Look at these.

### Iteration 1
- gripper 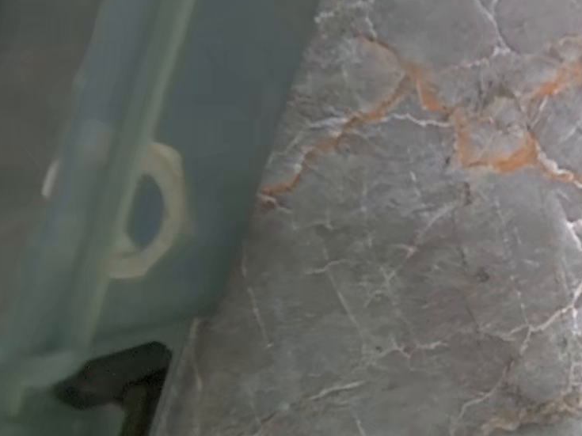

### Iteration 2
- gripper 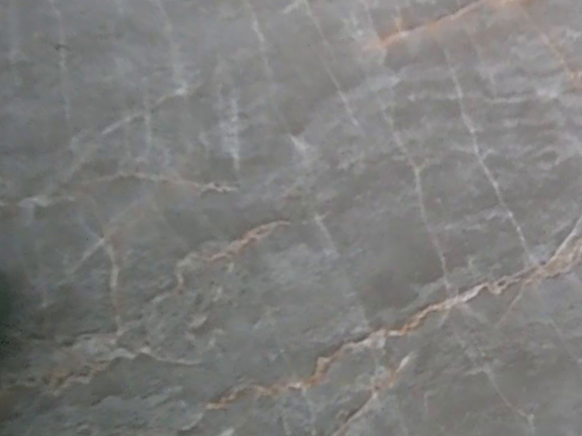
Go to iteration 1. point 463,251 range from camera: 4.0 in.

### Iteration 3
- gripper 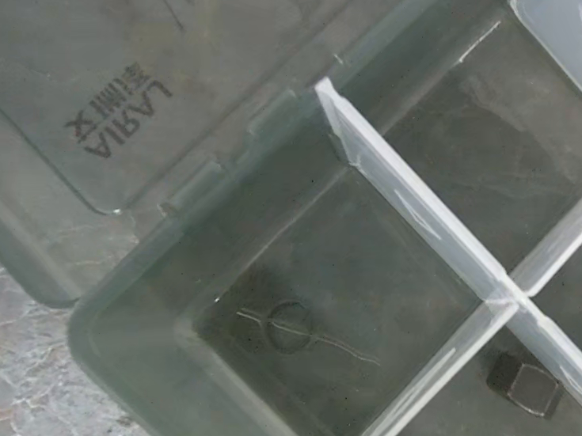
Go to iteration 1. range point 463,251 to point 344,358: 1.2 in.
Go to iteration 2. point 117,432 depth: 4.5 in.
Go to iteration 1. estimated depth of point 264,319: 4.5 in.
